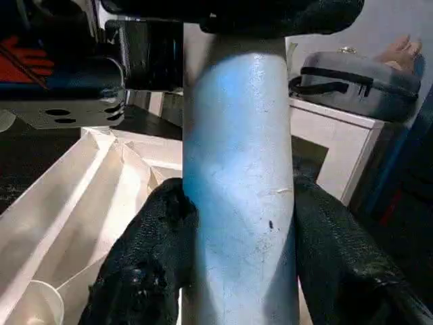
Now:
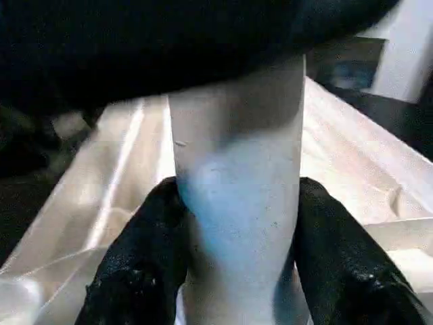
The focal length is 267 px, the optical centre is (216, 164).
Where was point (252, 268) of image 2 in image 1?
out of view
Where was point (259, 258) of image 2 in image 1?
out of view
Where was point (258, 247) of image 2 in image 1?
out of view
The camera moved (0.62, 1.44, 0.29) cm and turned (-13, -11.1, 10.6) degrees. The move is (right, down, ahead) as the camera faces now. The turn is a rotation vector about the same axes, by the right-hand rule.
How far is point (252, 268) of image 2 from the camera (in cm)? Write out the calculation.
In image 1: out of view, so can't triangulate
Depth by eye ≈ 8.1 cm
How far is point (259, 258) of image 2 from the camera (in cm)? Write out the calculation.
In image 1: out of view, so can't triangulate
Depth by eye ≈ 8.1 cm
